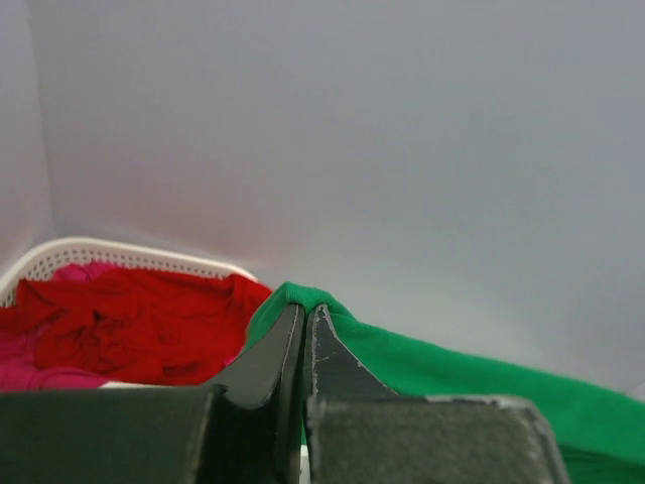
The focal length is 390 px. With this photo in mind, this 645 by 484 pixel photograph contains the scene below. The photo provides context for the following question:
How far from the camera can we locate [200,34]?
449 millimetres

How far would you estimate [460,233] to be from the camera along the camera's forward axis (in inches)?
24.15

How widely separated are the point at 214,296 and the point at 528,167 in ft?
1.693

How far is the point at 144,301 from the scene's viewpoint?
610mm

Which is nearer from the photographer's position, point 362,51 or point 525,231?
point 362,51

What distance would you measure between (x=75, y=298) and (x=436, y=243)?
0.547m

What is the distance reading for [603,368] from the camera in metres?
0.825

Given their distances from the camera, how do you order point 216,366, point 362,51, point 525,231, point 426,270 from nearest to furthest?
point 362,51
point 216,366
point 525,231
point 426,270

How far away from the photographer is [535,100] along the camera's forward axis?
0.488m

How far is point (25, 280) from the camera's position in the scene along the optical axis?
0.537m

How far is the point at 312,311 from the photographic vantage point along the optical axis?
0.128 m

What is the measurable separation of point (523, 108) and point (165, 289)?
588 mm

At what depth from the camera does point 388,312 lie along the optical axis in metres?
0.726

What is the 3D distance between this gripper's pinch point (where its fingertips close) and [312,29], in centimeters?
40.1

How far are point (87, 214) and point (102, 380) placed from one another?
0.908 ft

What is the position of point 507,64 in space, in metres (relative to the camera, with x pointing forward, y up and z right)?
(0.463, 0.215, 0.212)

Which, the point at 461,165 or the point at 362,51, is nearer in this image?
the point at 362,51

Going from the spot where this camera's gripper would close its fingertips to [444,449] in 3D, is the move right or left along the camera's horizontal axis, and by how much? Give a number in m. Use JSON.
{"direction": "right", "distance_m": 0.017}

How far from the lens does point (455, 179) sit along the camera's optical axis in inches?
21.93

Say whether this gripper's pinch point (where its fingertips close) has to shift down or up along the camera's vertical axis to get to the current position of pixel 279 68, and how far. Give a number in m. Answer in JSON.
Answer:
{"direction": "up", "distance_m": 0.238}

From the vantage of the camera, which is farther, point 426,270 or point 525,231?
point 426,270

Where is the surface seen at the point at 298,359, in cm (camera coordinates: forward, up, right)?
(9.0, -2.6, -0.7)

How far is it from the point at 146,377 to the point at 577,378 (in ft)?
2.832

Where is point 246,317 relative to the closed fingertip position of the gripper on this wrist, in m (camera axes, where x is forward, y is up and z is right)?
(0.461, -0.087, -0.120)

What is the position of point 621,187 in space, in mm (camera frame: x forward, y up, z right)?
(559, 84, 421)

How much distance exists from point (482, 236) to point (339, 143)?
27.3cm

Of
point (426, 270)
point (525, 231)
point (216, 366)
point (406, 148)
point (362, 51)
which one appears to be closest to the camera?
point (362, 51)
